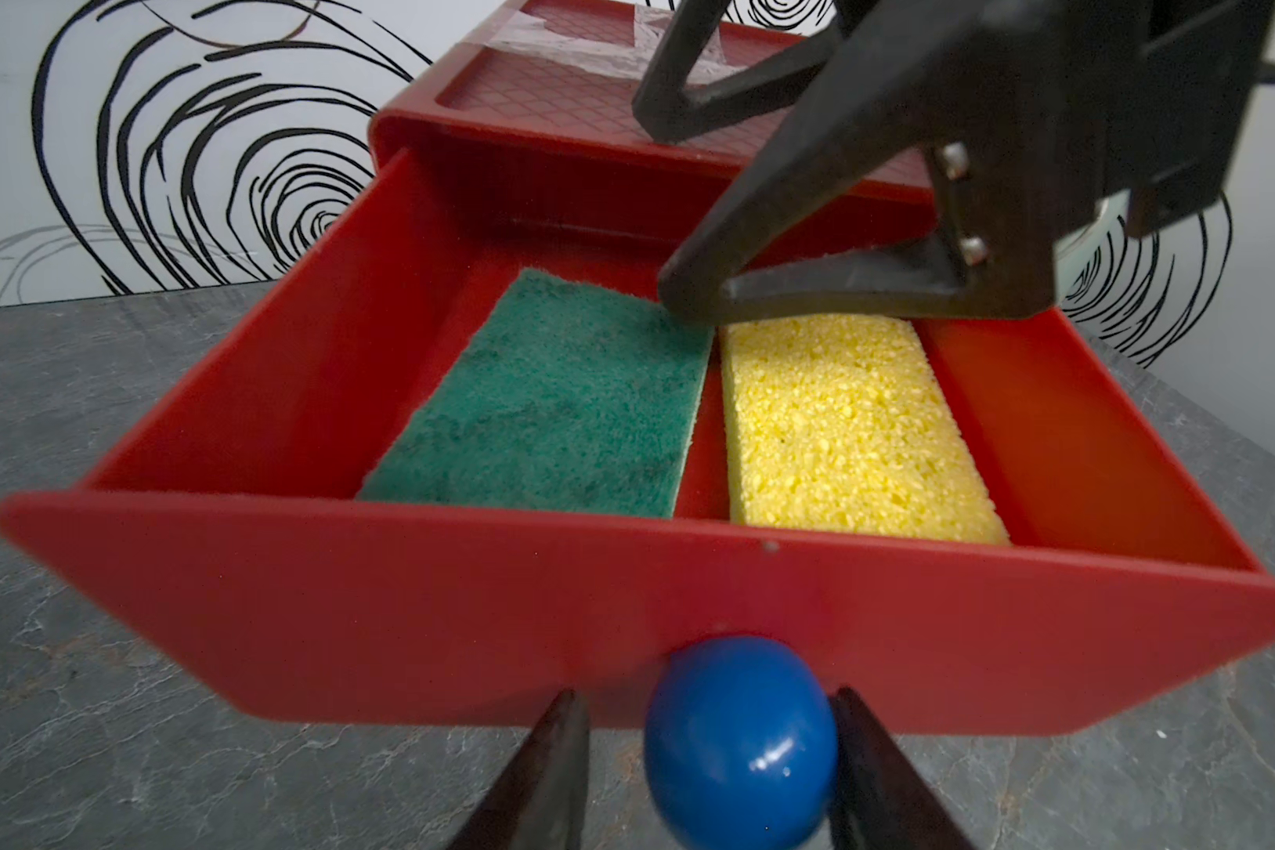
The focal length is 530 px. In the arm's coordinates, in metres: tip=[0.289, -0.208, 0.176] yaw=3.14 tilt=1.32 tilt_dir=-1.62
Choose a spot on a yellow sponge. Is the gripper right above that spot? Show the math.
Yellow sponge: at (846, 444)
Going straight down, the gripper lands at: (703, 708)
Error right in the image ≈ 0.039 m
Error up in the image ≈ 0.064 m
Image right, in the arm's axes = (cos(yaw), sin(yaw)) = (cos(3.14), sin(3.14)) = (-1.000, 0.002)
Image up, in the arm's axes = (-sin(yaw), cos(yaw)) = (-0.002, -1.000)
Move = error right × image right + error up × image up = 0.039 × (-1.000, 0.002) + 0.064 × (-0.002, -1.000) = (-0.039, -0.064) m
New position = tip + move = (0.289, -0.208) + (-0.039, -0.064) = (0.250, -0.272) m
Distance to move = √((-0.039)² + (-0.064)²) = 0.075 m
Lined up (within 0.02 m)? 0.075 ≥ 0.02, so no
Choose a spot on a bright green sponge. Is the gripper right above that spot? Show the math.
Bright green sponge: at (554, 425)
Going straight down, the gripper lands at: (703, 708)
Error right in the image ≈ -0.039 m
Error up in the image ≈ 0.062 m
Image right, in the arm's axes = (cos(yaw), sin(yaw)) = (cos(3.14), sin(3.14)) = (-1.000, 0.002)
Image up, in the arm's axes = (-sin(yaw), cos(yaw)) = (-0.002, -1.000)
Move = error right × image right + error up × image up = -0.039 × (-1.000, 0.002) + 0.062 × (-0.002, -1.000) = (0.039, -0.062) m
New position = tip + move = (0.289, -0.208) + (0.039, -0.062) = (0.328, -0.270) m
Distance to move = √(0.039² + (-0.062)²) = 0.073 m
Lined up (within 0.02 m)? 0.073 ≥ 0.02, so no
